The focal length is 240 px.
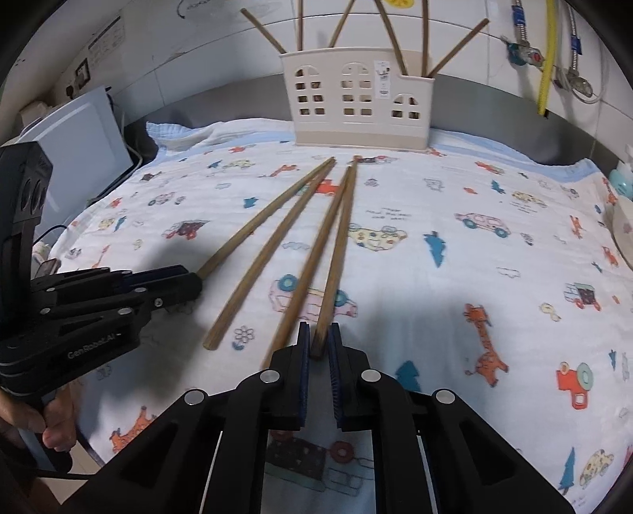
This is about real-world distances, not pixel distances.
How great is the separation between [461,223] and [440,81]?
289 millimetres

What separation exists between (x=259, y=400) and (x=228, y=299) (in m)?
0.097

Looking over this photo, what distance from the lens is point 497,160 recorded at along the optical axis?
10.58 inches

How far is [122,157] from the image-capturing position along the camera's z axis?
39.2 centimetres

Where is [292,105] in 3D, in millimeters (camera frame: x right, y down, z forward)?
(-32, -224, 279)

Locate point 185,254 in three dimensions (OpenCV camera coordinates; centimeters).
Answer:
(-11.1, -1.2, 18.8)

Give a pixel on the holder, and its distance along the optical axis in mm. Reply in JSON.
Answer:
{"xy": [356, 107], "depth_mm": 255}

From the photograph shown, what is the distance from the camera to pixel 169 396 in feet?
0.358

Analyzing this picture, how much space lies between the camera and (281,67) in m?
0.318

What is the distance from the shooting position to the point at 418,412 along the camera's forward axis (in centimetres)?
6.3

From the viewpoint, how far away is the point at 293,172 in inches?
10.29

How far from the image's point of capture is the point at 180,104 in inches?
14.45

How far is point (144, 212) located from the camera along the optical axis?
0.256m

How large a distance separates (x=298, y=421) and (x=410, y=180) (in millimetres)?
238

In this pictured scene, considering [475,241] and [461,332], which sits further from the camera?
[475,241]

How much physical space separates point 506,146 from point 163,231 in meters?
0.540

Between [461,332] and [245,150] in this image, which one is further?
[245,150]

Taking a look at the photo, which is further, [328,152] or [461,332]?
[328,152]
